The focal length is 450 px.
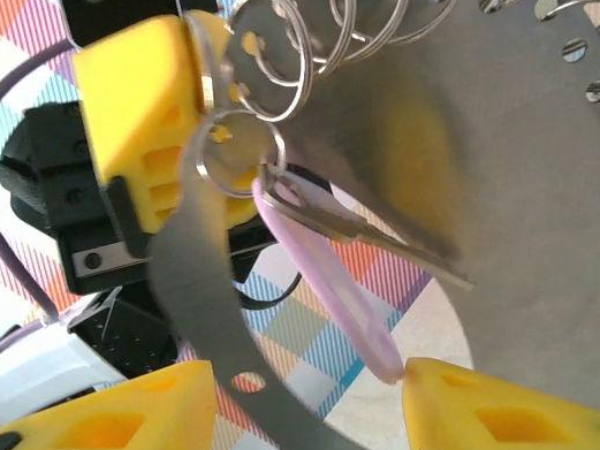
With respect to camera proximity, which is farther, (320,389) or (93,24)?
(320,389)

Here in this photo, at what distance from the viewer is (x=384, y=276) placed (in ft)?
2.663

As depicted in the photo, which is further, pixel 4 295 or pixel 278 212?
pixel 4 295

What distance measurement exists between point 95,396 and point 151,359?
21.0cm

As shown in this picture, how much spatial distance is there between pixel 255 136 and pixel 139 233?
5.5cm

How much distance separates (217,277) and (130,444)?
3.3cm

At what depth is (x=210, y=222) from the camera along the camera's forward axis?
8.7 centimetres

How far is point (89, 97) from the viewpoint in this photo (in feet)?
0.346

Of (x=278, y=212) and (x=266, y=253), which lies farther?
(x=266, y=253)

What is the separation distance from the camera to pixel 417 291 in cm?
82.3

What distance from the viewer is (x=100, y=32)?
16.4 centimetres

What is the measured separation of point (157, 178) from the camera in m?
0.112

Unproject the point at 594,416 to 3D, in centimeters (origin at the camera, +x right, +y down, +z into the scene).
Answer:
(4.3, 2.8, 6.6)

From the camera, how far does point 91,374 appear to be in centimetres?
30.1

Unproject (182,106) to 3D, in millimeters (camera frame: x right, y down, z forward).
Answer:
(-25, -25, 96)

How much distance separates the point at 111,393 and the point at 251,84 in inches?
2.37

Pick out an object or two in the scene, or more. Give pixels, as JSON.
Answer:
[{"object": "little split ring", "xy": [240, 154]}]

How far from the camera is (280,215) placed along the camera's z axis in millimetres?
85
